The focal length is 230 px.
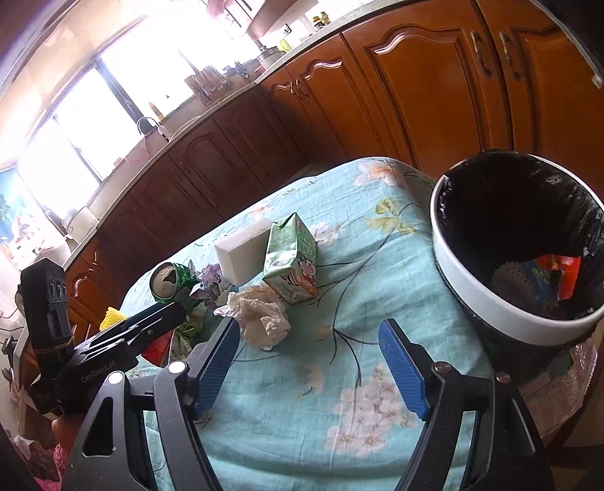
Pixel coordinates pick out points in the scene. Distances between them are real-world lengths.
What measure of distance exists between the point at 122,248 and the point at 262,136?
3.991 feet

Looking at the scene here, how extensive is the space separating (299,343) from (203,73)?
6.406ft

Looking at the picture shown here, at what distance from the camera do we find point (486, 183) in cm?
18.8

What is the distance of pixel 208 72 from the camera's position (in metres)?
1.222

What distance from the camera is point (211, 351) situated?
0.087m

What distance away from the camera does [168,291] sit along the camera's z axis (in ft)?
0.871

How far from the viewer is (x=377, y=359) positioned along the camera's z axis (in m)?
0.153

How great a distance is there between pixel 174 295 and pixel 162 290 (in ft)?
0.064

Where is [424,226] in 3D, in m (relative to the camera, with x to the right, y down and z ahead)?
(0.121, -0.033, 0.217)

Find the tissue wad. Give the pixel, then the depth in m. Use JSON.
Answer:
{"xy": [261, 314], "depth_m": 0.194}

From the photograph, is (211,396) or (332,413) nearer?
(211,396)

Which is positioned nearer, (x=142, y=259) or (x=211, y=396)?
(x=211, y=396)

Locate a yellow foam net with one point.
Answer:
(113,317)

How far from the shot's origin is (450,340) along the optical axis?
0.131m

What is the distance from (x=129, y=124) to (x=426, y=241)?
2.320 m

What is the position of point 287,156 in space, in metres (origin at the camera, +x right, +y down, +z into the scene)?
(-0.135, -0.703, 1.484)

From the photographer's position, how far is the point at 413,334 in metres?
0.150

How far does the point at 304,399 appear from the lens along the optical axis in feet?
0.521

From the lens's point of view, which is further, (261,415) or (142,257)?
(142,257)
